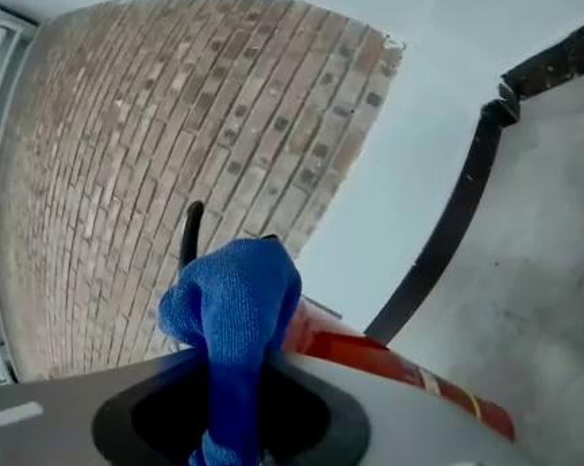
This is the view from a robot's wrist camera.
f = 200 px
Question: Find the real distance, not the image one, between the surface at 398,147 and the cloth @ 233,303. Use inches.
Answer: 22.0

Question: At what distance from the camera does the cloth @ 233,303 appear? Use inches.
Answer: 3.4

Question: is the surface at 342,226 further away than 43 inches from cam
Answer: no

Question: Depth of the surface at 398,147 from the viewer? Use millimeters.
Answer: 495

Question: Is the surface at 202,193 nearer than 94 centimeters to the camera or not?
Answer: yes

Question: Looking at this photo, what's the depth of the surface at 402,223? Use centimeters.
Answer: 49.4

